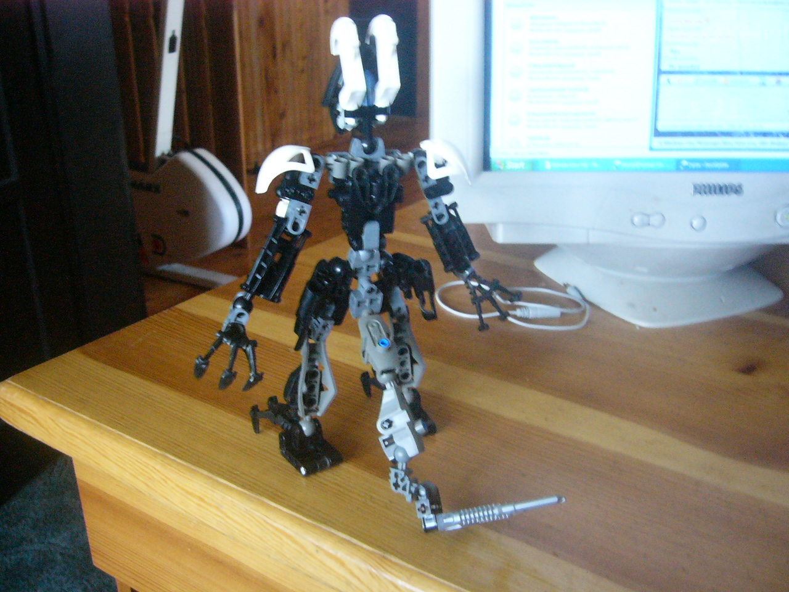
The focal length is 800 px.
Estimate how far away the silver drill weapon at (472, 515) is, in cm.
39.7
